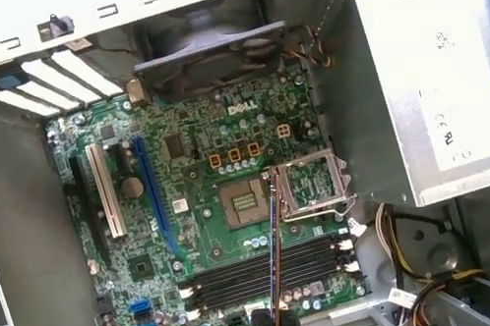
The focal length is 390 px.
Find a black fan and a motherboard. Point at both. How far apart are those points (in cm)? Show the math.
Black fan: at (214, 43), depth ≈ 21.5 cm
Motherboard: at (164, 181), depth ≈ 36.1 cm
Offset in the image plane ≈ 9.0 cm
Depth offset = 36.1 − 21.5 = 14.6 cm
Straight-line distance = √(offset in the image plane² + depth offset²) = √(9.0² + 14.6²) = 17.2 cm
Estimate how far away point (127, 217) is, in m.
0.36
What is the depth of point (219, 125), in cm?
35.8
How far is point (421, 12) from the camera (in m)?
0.21
